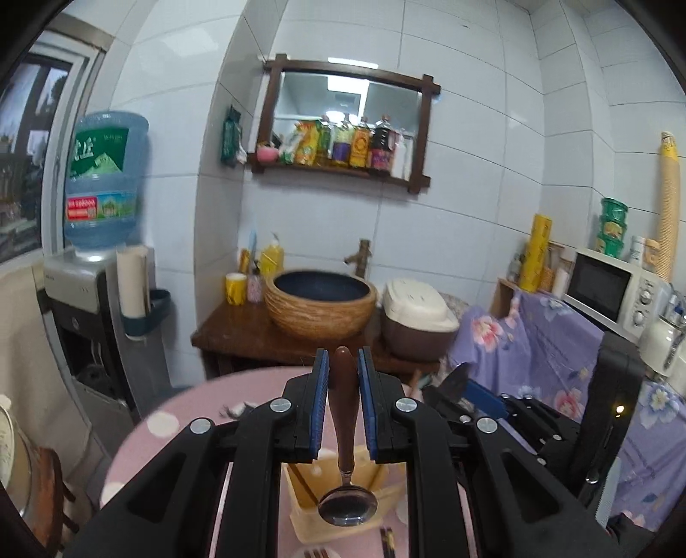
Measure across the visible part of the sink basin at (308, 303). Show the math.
True size ~ 33.9 cm
Opposite edges: (265, 302), (374, 307)
Size in pixels = sqrt((374 - 265)**2 + (307 - 302)**2) = 109 px
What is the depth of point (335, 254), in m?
1.119
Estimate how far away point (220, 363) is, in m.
0.760
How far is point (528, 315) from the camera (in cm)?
93.1
